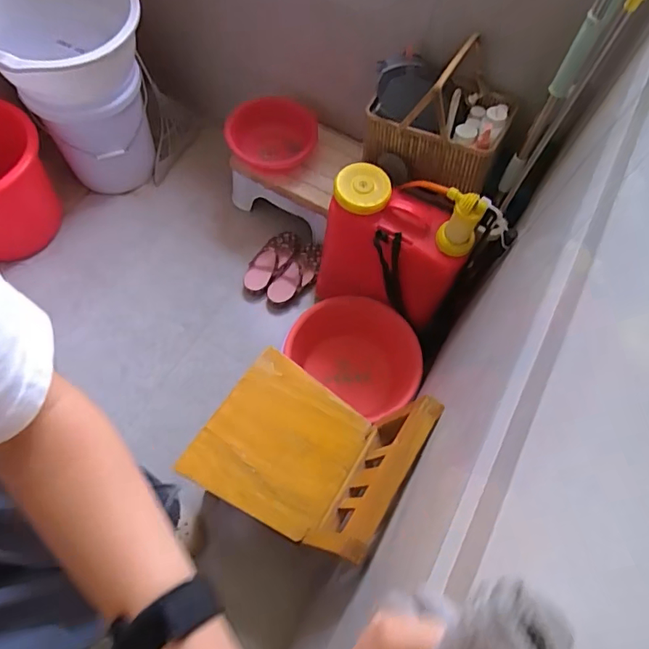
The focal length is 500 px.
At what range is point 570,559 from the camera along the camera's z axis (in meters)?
0.97

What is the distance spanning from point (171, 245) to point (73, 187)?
0.38 m

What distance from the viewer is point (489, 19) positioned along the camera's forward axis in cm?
111.7

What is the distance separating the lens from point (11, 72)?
3.607 ft

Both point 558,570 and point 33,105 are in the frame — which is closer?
point 558,570

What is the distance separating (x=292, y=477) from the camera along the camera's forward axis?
939mm

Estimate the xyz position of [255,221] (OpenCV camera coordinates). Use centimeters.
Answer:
(-21.8, -32.3, 156.2)

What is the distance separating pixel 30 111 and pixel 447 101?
3.460 feet

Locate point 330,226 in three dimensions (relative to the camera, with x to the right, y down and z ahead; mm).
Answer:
(15, -236, 1188)

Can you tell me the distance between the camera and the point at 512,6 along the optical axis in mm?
1075

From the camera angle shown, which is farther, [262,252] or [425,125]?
[262,252]

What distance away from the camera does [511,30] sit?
3.638 ft

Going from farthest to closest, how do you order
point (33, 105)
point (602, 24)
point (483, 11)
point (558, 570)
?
point (33, 105) → point (483, 11) → point (558, 570) → point (602, 24)

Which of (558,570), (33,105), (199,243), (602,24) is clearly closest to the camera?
(602,24)

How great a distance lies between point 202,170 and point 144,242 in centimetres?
29.6

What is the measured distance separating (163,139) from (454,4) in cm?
98.4

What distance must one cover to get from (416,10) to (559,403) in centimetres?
113.8

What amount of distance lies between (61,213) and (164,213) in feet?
1.15

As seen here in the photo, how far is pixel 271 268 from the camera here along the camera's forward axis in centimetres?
146.6

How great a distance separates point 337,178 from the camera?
1.10 metres

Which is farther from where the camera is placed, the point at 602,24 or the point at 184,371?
the point at 184,371

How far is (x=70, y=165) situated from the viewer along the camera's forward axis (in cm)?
148.4

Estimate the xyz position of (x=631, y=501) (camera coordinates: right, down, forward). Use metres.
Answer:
(0.597, 0.345, 0.964)
